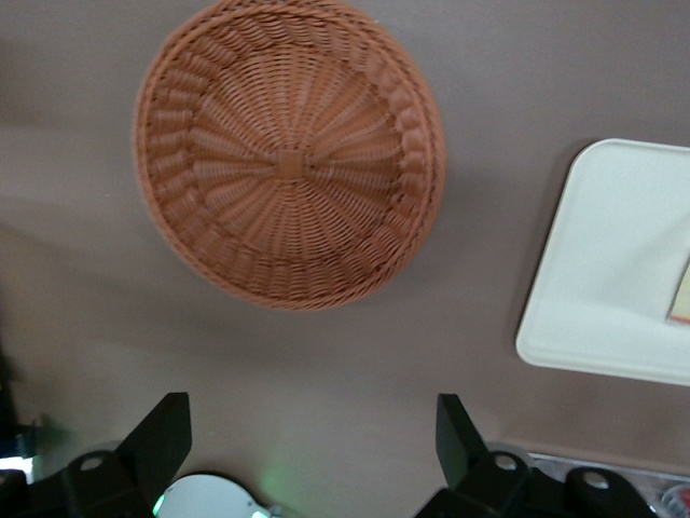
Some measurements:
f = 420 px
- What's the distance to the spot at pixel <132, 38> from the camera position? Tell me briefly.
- The estimated depth of the spot at pixel <132, 38> from the camera is 40.5 cm.
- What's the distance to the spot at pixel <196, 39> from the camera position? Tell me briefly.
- The estimated depth of the spot at pixel <196, 39> from the camera is 35.6 cm.
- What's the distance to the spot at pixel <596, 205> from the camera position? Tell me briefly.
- The estimated depth of the spot at pixel <596, 205> from the camera is 43.3 cm.
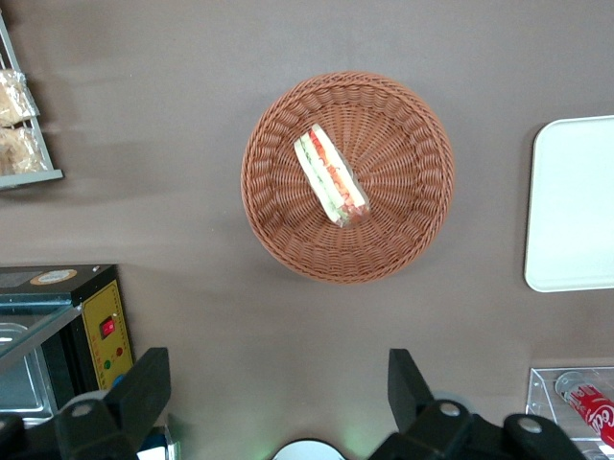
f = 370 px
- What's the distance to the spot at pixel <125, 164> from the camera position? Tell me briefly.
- The estimated depth of the spot at pixel <125, 164> from the camera is 57.5 cm.
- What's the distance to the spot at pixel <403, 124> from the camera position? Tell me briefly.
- The estimated depth of the spot at pixel <403, 124> from the camera is 52.4 cm.
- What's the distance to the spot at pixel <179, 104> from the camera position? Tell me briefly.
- The estimated depth of the spot at pixel <179, 104> from the camera is 54.9 cm.
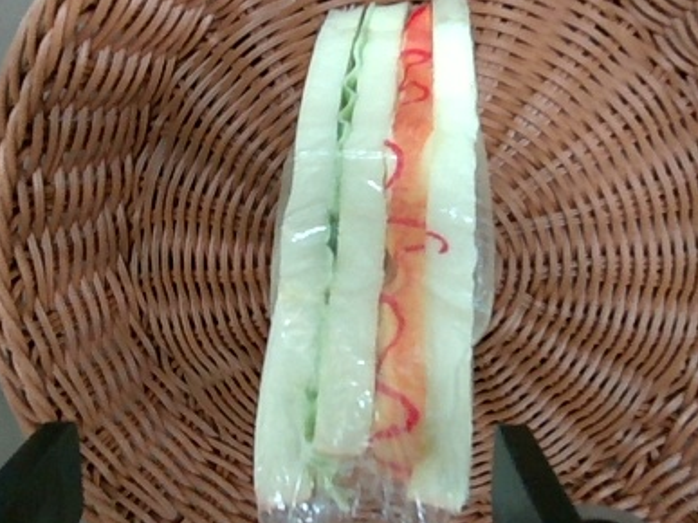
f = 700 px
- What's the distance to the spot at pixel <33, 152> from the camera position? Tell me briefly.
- The estimated depth of the spot at pixel <33, 152> from the camera is 22.2 cm.
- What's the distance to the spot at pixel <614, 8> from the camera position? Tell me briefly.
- The estimated depth of the spot at pixel <614, 8> from the camera is 22.8 cm.
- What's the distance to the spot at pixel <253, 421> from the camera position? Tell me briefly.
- The estimated depth of the spot at pixel <253, 421> from the camera is 28.4 cm.
